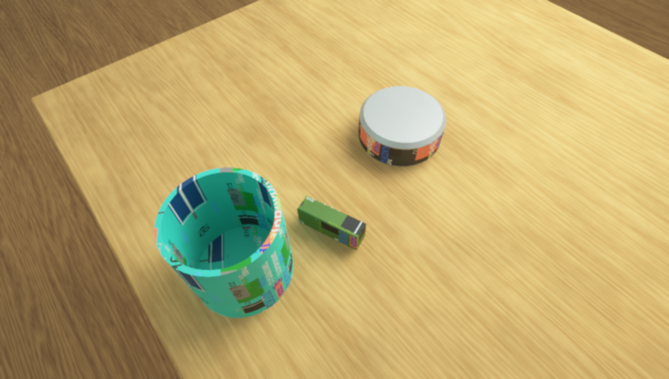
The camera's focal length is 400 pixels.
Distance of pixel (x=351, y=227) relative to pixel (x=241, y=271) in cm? 11.1 centimetres
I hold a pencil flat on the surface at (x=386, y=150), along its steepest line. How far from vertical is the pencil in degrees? 0°
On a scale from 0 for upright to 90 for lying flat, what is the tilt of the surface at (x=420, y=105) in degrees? 90°
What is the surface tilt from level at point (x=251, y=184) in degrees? 90°
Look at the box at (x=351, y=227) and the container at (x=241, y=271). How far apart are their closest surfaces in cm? 2.1 centimetres
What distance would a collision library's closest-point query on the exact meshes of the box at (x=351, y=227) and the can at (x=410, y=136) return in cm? 7.9 centimetres
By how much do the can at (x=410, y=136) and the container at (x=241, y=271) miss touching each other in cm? 12.1 centimetres
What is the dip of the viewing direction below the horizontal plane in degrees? 56°
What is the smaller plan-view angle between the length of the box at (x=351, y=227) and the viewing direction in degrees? 59°
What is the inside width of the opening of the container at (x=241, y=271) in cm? 7.6 centimetres
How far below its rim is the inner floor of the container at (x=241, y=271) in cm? 8.0 centimetres
